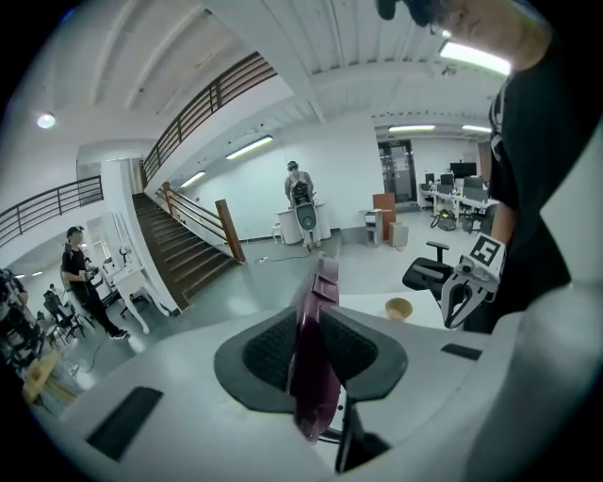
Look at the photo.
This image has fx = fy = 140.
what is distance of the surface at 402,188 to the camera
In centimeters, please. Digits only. 439.0
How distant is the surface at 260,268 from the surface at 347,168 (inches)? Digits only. 101.4
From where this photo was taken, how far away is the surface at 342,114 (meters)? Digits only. 2.300
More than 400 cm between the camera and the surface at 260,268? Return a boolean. false
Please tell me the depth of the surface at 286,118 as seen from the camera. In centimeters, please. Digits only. 230.4
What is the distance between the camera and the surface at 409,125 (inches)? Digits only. 91.8
